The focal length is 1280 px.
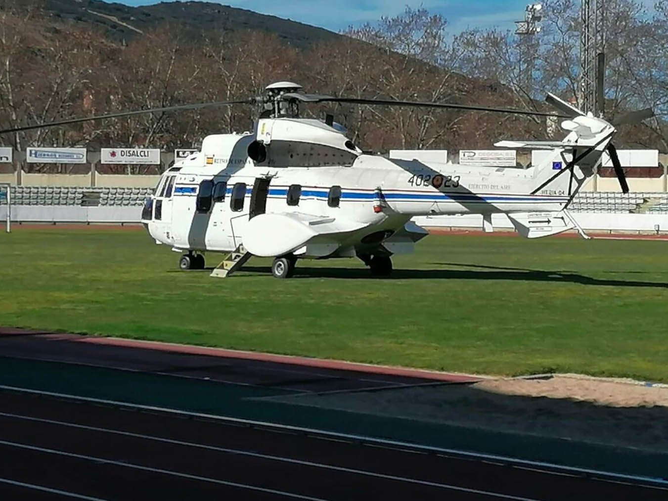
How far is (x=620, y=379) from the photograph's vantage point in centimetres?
1540

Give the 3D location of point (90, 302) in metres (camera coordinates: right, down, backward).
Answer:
(-4.68, 1.01, -24.62)

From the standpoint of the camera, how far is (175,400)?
13443 millimetres

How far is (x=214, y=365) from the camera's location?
1646cm

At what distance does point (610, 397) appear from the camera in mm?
13818

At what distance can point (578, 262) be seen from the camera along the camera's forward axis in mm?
40225

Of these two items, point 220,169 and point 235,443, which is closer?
point 235,443

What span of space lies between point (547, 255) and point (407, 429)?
3370 cm

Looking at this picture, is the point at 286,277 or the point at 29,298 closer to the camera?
the point at 29,298

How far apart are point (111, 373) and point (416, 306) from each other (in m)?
10.2

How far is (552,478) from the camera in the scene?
987 cm

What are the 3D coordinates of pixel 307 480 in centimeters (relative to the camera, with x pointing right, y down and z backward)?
(-20, 172, -959)

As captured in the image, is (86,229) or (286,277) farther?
(86,229)

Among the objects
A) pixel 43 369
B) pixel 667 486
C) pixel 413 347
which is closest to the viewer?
pixel 667 486

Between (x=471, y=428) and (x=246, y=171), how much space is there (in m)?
20.4

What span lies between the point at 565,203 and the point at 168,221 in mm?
11038

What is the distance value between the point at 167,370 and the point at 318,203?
14.9 meters

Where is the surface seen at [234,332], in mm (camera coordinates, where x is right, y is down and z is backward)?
(-1558, 1286, -20068)

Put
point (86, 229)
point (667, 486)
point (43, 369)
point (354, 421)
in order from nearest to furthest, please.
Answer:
1. point (667, 486)
2. point (354, 421)
3. point (43, 369)
4. point (86, 229)

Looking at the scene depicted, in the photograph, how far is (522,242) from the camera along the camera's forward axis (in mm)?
57098

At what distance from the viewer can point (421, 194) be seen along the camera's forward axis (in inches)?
1141

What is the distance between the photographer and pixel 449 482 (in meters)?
9.64

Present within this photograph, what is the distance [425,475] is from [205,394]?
4.61 m
